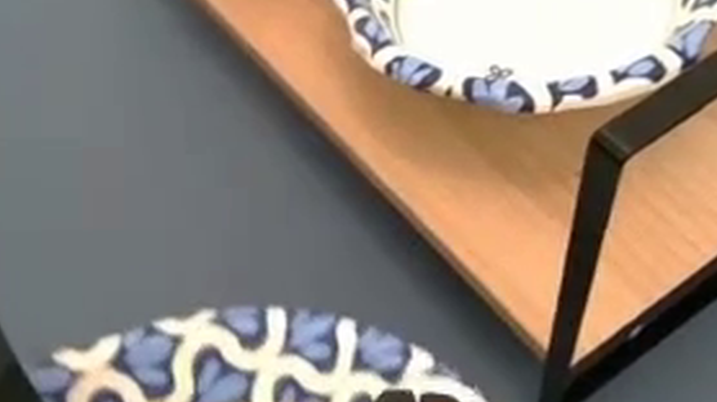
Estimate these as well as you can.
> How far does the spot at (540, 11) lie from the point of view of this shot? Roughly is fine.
42 cm
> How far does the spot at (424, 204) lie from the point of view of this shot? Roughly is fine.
38 cm
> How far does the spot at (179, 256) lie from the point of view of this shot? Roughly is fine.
44 cm
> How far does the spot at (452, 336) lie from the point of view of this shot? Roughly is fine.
39 cm
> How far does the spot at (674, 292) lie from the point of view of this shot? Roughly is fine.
34 cm
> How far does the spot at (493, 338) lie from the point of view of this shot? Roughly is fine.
39 cm
